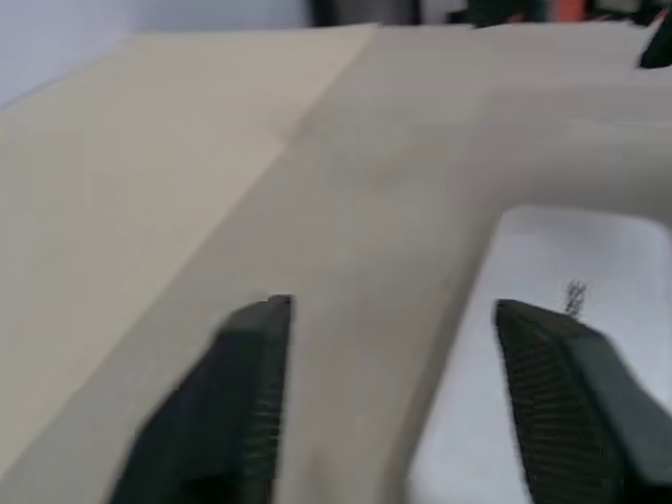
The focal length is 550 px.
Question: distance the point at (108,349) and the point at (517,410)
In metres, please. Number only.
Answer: 0.233

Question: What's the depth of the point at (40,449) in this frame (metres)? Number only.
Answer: 0.226

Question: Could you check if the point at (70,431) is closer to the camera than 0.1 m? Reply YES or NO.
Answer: NO

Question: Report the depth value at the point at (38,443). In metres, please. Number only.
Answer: 0.229

